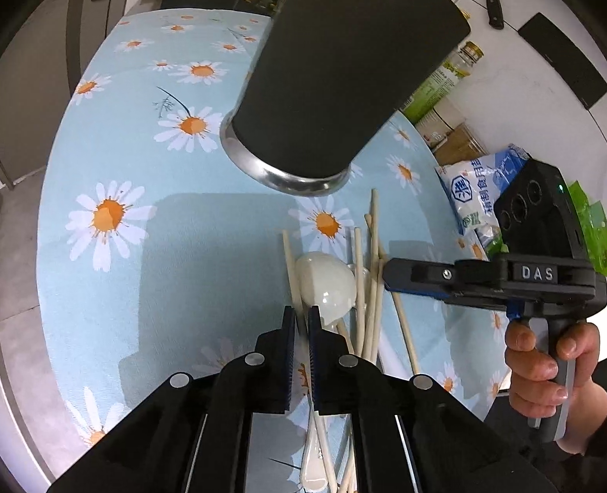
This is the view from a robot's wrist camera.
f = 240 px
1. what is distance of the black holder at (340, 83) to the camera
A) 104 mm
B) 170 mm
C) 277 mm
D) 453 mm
A) 104 mm
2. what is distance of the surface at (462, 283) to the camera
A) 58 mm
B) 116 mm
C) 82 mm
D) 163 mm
B) 116 mm
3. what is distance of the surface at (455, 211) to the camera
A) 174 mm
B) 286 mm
B) 286 mm
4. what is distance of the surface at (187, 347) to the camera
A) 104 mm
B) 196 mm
A) 104 mm
